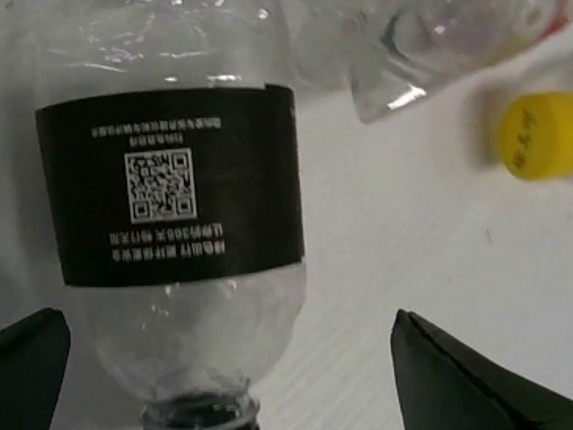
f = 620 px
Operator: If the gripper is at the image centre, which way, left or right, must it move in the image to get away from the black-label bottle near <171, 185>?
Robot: right
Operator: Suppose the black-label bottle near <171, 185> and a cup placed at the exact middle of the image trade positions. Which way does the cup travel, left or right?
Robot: left
